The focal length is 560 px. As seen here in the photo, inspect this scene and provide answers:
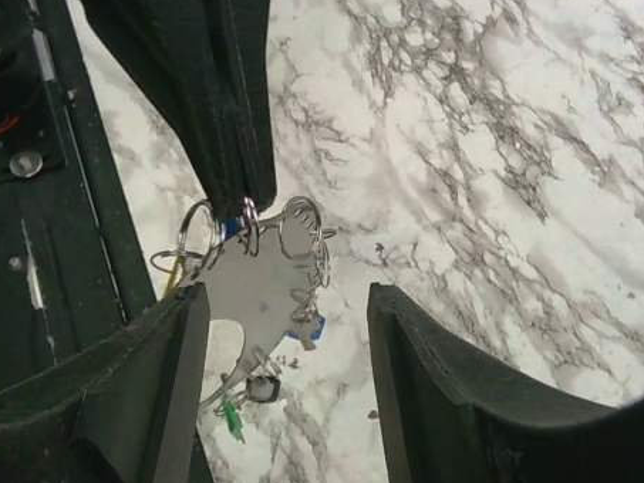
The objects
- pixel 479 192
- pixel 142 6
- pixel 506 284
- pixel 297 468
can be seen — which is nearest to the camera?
pixel 142 6

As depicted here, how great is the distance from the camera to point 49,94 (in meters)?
0.559

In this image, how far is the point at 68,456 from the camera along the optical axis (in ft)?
0.215

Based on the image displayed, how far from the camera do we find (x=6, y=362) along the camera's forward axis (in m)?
0.460

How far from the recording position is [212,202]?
149 millimetres

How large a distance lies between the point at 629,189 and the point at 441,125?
20.6cm

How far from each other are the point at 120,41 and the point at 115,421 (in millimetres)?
116

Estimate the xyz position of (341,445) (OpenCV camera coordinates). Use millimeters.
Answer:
(16, 167, 461)

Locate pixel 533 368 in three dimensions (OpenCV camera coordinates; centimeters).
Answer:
(18.7, 11.2, 50.0)

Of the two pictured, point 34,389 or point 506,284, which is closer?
point 34,389

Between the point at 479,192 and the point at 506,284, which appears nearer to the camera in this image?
the point at 506,284

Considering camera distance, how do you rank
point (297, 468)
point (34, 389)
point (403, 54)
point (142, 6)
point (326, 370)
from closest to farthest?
1. point (34, 389)
2. point (142, 6)
3. point (297, 468)
4. point (326, 370)
5. point (403, 54)

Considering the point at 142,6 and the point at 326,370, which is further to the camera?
the point at 326,370

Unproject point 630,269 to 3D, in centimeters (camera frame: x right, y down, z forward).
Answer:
(30.0, 2.7, 54.7)

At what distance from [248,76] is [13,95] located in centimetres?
48.9

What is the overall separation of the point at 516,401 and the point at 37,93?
0.595 meters

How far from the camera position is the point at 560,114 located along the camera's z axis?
2.008 feet

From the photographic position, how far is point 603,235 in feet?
1.834

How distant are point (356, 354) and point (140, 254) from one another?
216 millimetres

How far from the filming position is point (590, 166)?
58.9 centimetres

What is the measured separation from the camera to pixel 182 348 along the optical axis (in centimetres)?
11.9

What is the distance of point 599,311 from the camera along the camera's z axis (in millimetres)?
527

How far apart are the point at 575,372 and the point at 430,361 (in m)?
0.472
